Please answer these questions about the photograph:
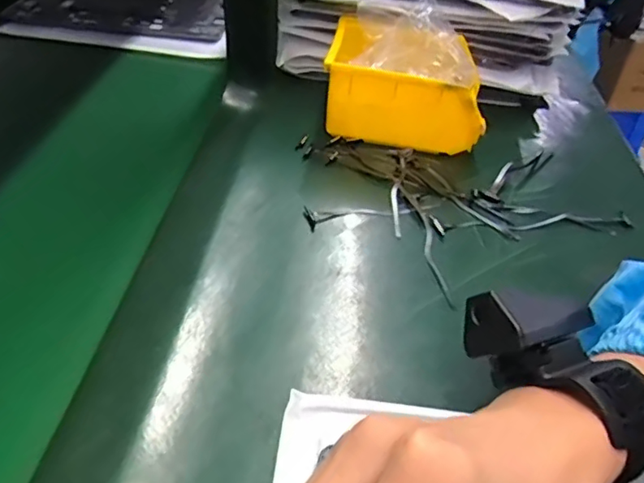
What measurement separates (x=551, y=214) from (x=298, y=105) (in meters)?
0.24

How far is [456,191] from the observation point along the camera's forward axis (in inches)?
17.55

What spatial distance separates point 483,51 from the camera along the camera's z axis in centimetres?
52.6

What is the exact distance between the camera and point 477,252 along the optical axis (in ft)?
1.29

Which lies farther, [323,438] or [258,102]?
[258,102]

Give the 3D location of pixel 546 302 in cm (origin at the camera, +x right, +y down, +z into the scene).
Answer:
(15.0, 4.0, 37.0)

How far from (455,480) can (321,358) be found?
0.15 metres

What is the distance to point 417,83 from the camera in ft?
1.43

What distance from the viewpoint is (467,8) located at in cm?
49.8

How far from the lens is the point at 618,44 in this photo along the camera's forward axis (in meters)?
1.26

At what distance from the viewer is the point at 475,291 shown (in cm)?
36.5

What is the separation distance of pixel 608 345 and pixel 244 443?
19.0 centimetres

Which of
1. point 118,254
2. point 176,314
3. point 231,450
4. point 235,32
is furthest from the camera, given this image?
point 235,32

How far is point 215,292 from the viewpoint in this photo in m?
0.34

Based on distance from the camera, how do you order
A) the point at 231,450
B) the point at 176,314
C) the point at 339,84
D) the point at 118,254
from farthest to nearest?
the point at 339,84 > the point at 118,254 > the point at 176,314 > the point at 231,450

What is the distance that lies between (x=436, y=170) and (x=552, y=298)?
14.4cm

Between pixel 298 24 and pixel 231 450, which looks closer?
pixel 231 450

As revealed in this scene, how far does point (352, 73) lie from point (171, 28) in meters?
0.31

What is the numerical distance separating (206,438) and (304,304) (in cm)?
10.3

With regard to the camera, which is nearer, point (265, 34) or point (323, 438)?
point (323, 438)

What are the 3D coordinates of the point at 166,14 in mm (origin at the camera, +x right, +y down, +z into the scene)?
(-192, -280, 681)

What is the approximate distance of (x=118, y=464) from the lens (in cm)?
26.3

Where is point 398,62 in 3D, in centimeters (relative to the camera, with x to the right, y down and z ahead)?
(6.6, -15.4, 47.7)
